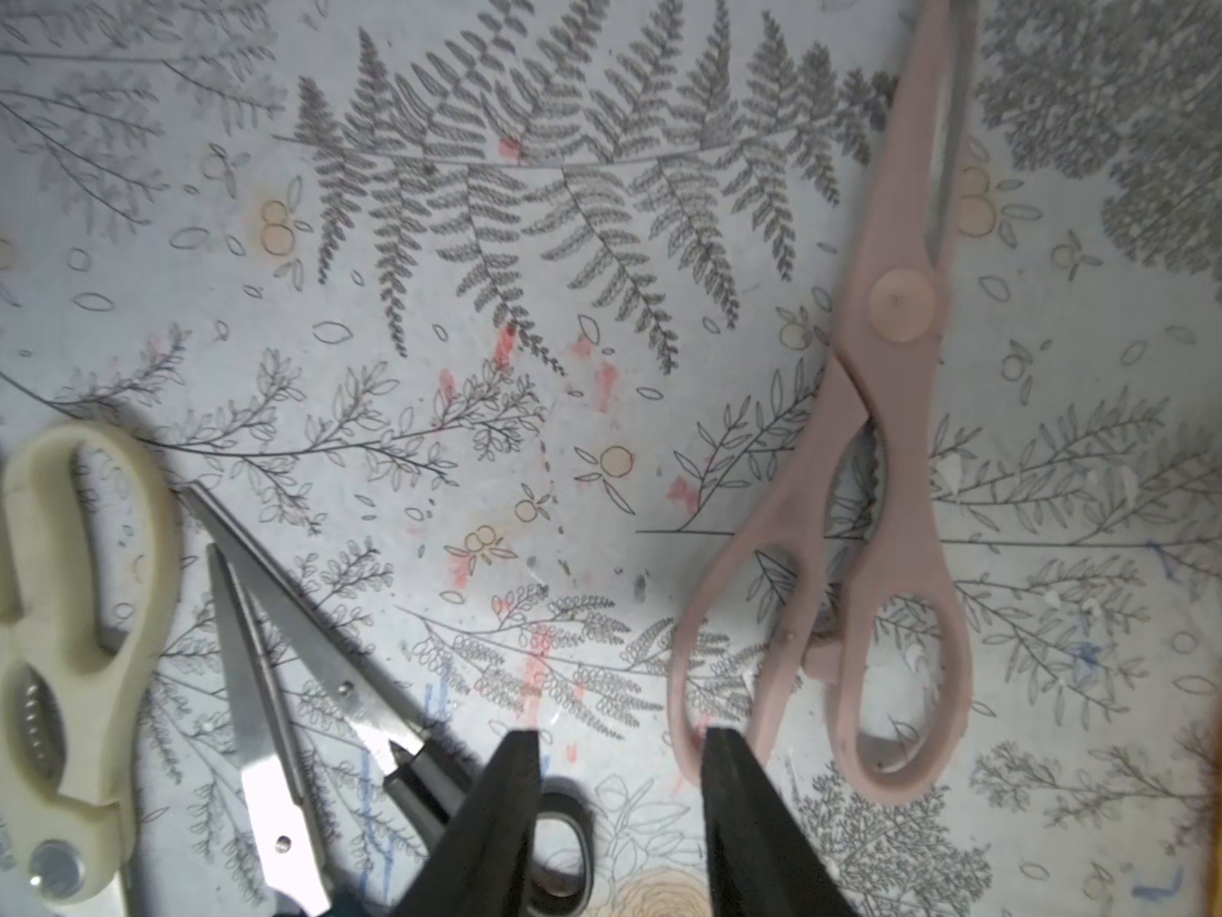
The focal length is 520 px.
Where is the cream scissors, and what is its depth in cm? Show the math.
Position in the image: (19, 560)
Endpoints: (33, 437), (33, 886)
Size in the image = 886 - 437 = 449 px
True size ~ 11.5 cm
Depth = focal length * true size / size in the image = 520 * 11.5 / 449 = 13.3 cm
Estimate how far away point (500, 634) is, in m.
0.142
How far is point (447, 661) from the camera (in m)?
0.144
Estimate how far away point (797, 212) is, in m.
0.132
